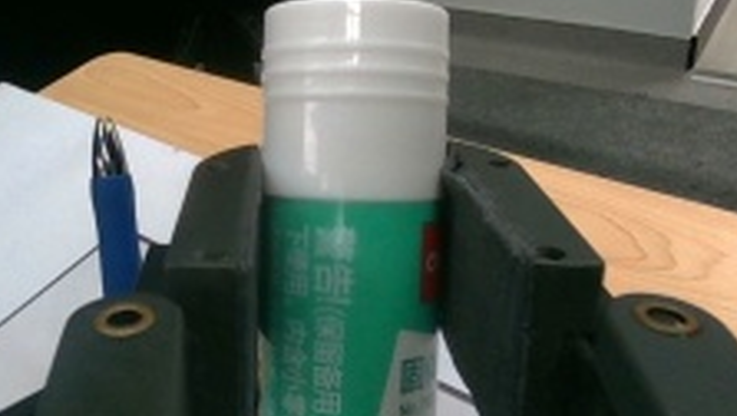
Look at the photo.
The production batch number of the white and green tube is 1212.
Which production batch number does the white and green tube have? Batch 1212
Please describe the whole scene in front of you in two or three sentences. My two dark gripper fingers are on either side of an upright white and green tube with printed text on its label. Behind it is a light wood-coloured tabletop with white sheets on it, and a blue object with thin dark tips stands to the left. Beyond the table there is a dark area and a grey surface.
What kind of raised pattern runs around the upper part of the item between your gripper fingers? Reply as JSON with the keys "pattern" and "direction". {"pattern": "ridges", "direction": "horizontal"}
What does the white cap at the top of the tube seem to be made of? Smooth, glossy plastic
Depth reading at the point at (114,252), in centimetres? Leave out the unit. 18.4
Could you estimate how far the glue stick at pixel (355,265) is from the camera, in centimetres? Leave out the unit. 8.8
